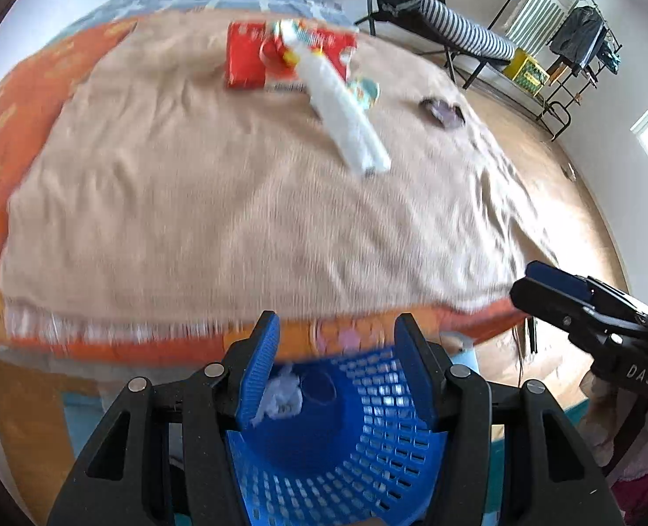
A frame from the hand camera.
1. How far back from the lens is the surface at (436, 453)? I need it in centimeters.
20.8cm
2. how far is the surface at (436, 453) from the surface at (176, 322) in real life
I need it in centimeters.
26.5cm
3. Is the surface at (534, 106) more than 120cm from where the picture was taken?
yep
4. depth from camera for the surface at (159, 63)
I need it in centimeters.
20.8cm
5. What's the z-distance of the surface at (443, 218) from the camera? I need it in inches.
9.3in
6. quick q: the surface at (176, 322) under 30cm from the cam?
yep
